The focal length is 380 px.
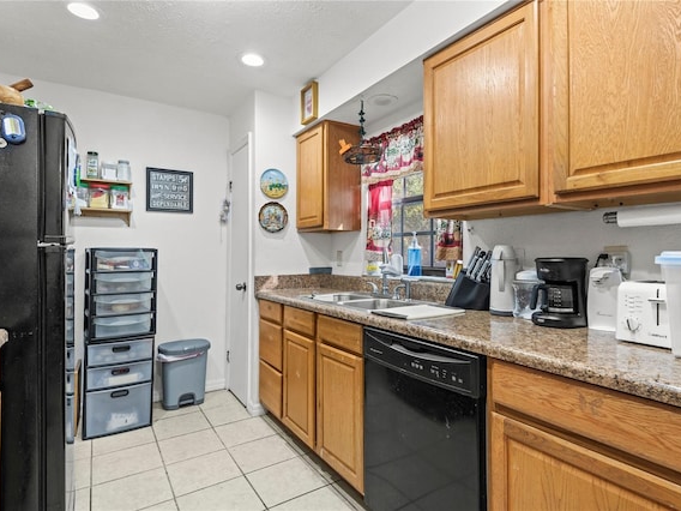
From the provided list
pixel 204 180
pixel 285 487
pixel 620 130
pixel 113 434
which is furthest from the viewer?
pixel 204 180

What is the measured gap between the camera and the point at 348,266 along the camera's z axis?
3138 mm

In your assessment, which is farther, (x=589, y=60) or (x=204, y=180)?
(x=204, y=180)

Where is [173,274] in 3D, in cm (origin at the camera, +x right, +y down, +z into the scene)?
(-145, 16, 334)

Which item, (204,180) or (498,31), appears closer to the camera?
(498,31)

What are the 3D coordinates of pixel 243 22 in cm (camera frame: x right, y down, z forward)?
(-54, -130, 212)

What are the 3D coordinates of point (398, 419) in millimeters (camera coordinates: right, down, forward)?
(239, 669, 1543)

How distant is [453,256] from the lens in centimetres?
225

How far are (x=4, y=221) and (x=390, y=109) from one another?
2185 millimetres

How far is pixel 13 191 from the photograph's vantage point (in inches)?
57.0

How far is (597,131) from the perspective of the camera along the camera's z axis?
1.23 metres

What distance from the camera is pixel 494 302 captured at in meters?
1.74

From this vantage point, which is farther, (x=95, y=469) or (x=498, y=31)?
(x=95, y=469)

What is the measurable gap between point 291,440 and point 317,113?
2.29m

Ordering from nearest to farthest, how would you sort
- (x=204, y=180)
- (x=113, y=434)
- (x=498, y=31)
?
1. (x=498, y=31)
2. (x=113, y=434)
3. (x=204, y=180)

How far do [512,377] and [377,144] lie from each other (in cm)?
210

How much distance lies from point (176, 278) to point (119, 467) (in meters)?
1.53

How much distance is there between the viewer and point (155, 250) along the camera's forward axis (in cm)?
279

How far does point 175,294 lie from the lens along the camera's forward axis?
132 inches

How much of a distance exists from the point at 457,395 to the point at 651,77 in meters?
1.15

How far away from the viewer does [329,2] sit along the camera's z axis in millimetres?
1964

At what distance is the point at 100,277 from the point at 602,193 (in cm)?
292

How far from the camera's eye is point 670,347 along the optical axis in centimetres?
107
